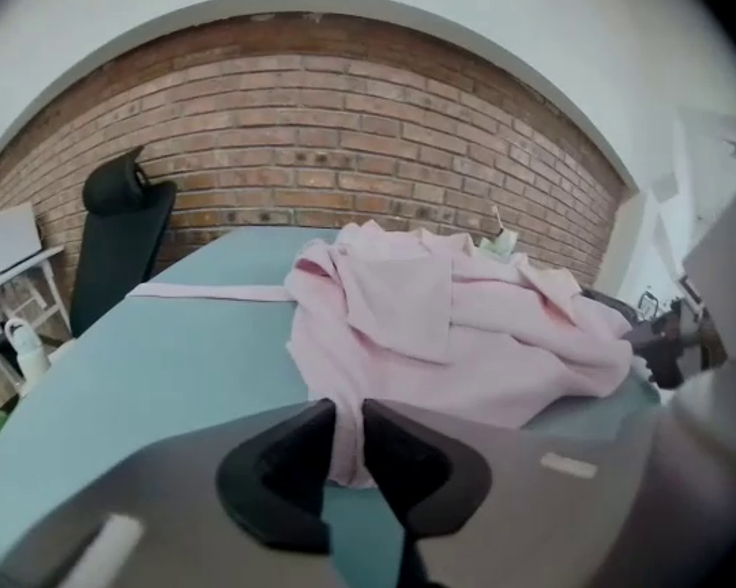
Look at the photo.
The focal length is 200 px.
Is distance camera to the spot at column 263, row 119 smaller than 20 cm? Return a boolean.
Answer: False
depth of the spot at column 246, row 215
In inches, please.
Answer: 21.5 in
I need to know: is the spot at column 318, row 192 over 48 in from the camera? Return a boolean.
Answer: False
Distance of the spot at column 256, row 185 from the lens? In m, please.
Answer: 0.518 m
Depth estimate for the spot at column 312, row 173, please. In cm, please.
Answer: 54.1 cm
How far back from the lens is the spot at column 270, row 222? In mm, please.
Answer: 575 mm
